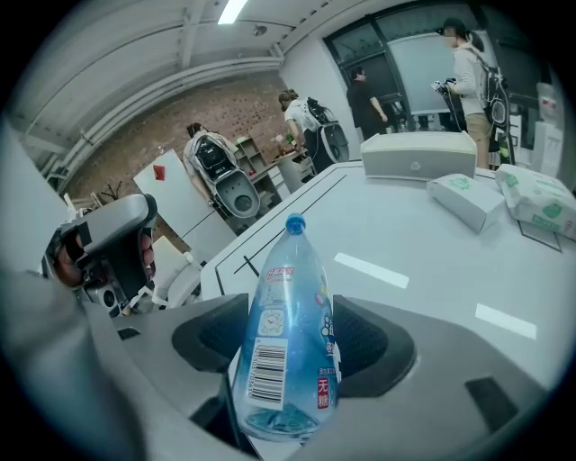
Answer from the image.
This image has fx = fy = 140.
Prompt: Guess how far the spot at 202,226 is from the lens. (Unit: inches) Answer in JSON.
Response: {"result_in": 55.1}

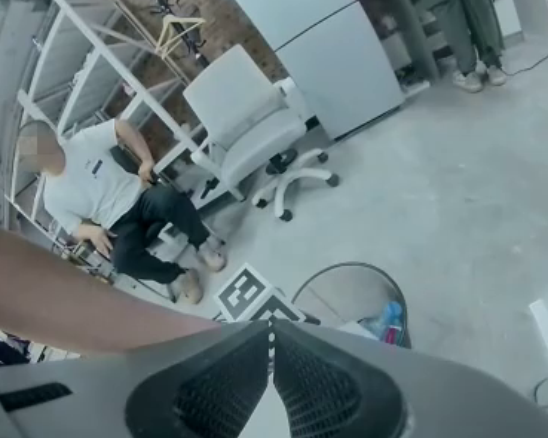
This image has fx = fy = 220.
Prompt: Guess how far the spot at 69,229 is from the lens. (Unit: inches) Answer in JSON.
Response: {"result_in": 35.5}

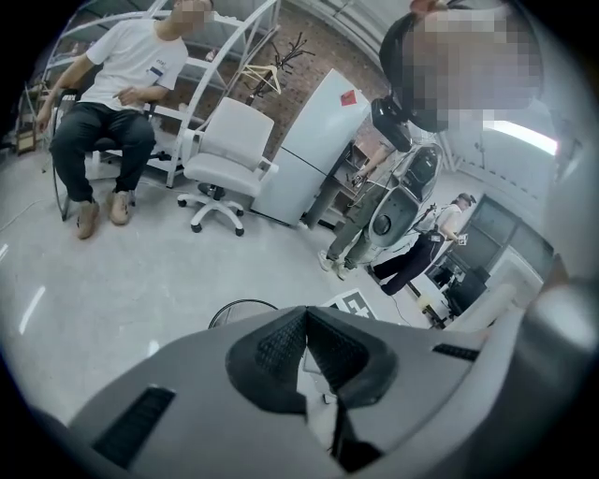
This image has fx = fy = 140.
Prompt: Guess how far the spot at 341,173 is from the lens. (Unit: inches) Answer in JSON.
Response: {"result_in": 67.6}

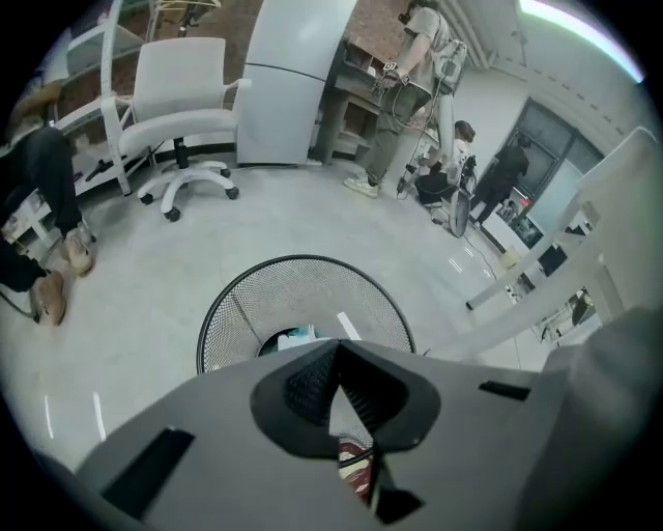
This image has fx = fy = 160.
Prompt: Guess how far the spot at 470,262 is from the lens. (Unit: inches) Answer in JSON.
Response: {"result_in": 41.0}

